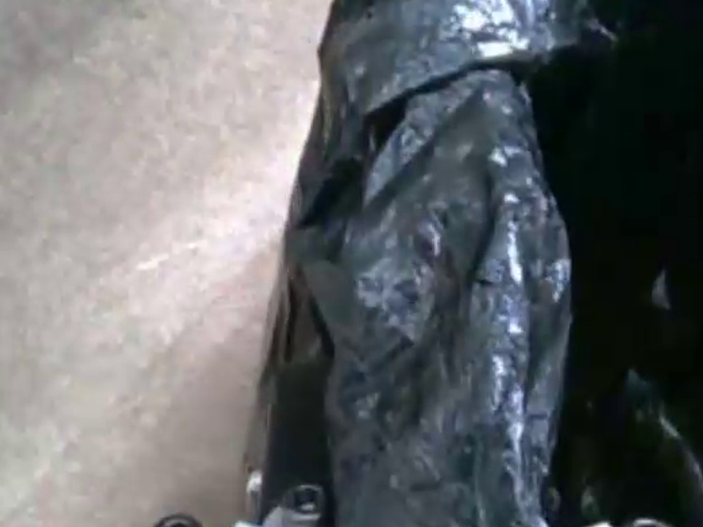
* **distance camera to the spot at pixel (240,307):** 33.1 cm.
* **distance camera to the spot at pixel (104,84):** 35.8 cm.
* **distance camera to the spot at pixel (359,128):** 11.6 cm.
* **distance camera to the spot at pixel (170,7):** 38.2 cm.
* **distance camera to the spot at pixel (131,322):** 32.1 cm.
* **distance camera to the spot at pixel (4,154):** 33.7 cm.
